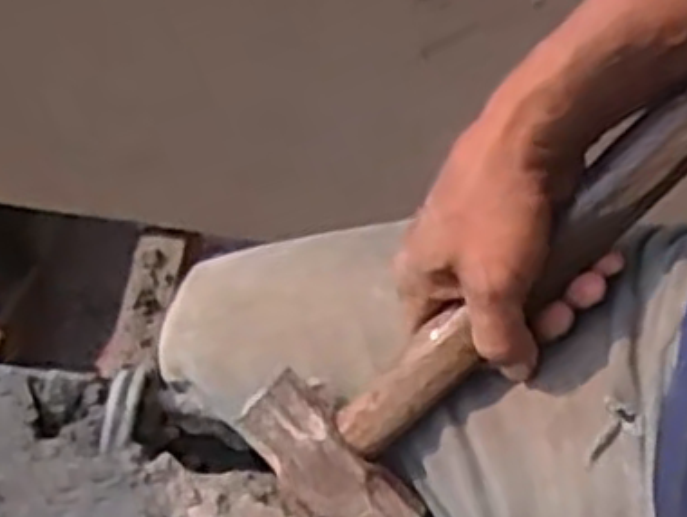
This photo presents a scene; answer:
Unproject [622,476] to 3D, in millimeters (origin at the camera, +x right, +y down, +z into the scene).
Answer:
(120, 94, 507)

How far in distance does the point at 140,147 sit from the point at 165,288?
0.137m

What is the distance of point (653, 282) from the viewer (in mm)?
536

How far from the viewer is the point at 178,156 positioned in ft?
3.436

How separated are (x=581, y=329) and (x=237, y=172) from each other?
1.845ft

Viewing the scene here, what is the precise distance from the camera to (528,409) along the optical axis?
0.544 metres

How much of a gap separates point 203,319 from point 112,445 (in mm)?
86

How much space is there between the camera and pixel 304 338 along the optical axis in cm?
60.1

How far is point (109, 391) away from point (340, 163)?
0.395 m

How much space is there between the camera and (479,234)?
494 millimetres

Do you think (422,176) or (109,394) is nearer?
(109,394)

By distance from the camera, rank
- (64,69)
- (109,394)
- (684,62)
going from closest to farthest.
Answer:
(684,62)
(109,394)
(64,69)

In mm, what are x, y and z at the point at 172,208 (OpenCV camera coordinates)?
(-158, -46, 1086)

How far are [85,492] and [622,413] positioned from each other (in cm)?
27.5

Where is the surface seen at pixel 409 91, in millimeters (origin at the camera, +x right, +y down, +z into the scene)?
(52, -131, 913)

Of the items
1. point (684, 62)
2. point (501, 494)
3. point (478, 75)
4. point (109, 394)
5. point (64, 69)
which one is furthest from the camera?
point (64, 69)

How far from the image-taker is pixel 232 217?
42.62 inches

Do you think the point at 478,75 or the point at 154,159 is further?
the point at 154,159

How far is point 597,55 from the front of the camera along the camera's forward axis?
47.9cm

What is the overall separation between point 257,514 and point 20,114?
0.562 metres

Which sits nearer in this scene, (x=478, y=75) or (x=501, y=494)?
(x=501, y=494)

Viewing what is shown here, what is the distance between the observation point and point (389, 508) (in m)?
0.551

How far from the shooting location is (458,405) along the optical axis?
22.01 inches
